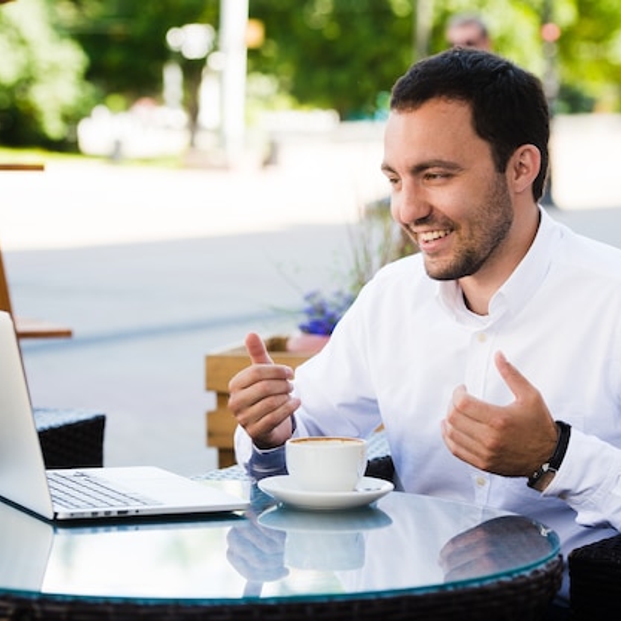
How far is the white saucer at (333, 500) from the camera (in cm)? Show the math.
Opposite edges: (257, 486), (394, 488)
Actual span ≈ 22.4 cm
Apparent span = √((394 - 257)² + (488 - 486)²) = 137 px
Focal length ≈ 1510 px
Distance from the camera = focal length × actual span / apparent span = 1510 × 22.4 / 137 = 246.9 cm
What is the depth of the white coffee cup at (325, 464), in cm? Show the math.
Opposite edges: (285, 463), (366, 463)
Actual span ≈ 13.3 cm
Apparent span = 366 - 285 = 81 px
Distance from the camera = focal length × actual span / apparent span = 1510 × 13.3 / 81 = 247.9 cm
